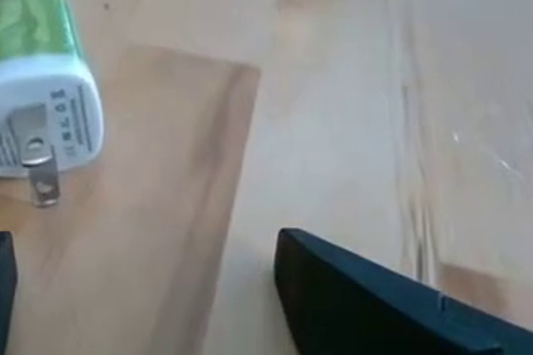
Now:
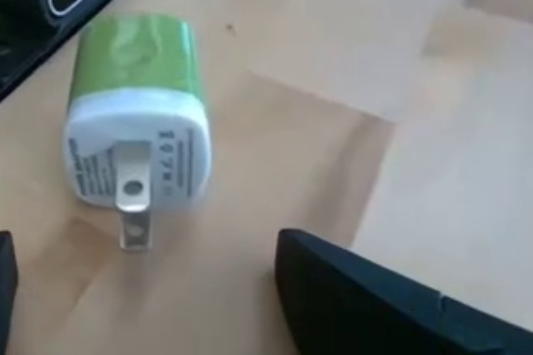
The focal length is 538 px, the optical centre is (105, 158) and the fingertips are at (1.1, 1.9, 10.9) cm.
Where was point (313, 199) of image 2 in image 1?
[200, 145]
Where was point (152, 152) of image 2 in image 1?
[48, 114]
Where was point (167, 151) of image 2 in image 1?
[61, 110]
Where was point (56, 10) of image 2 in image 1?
out of view
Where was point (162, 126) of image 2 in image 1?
[53, 86]
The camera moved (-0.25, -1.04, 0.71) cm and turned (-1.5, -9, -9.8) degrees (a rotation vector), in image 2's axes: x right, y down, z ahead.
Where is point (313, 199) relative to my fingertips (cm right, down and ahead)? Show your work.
In image 1: (200, 145)
Lens distortion: small
With the camera's turn undone = (200, 145) rotated by (1.5, 9, 9.8) degrees = (292, 155)
Shift in y = 155 - 199 = -44 px
Pixels from centre = 155 - 158 = -3 px
Depth = (focal length · move down - pixels from centre · move ahead) / shift = (538 · (-1.04) - (-3) · 0.71) / (-44) = (-559.52 - (-2.13)) / (-44) = -557.39 / (-44) = 12.7 cm
Right of the camera = (x - centre x) · depth / focal length = (313 - 105) · 12.7 / 538 = 4.9 cm
Down from the camera = (y - centre y) · depth / focal length = (199 - 158) · 12.7 / 538 = 1.0 cm
From the fingertips = (right, down, depth) - fingertips = (4.9, 1.0, 12.7) - (1.1, 1.9, 10.9) = (3.8, -0.9, 1.8) cm
Is that point where the fingertips would close? no
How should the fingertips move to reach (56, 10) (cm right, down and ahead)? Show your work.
In image 1: out of view, so can't triangulate
Depth ≈ 15.1 cm
Right of the camera = (x - centre x) · depth / focal length = (56 - 105) · 15.1 / 538 = -1.4 cm
Down from the camera = (y - centre y) · depth / focal length = (10 - 158) · 15.1 / 538 = -4.2 cm
From the fingertips = (right, down, depth) - fingertips = (-1.4, -4.2, 15.1) - (1.1, 1.9, 10.9) = (-2.5, -6.1, 4.2) cm
Is that point where the fingertips would close? no
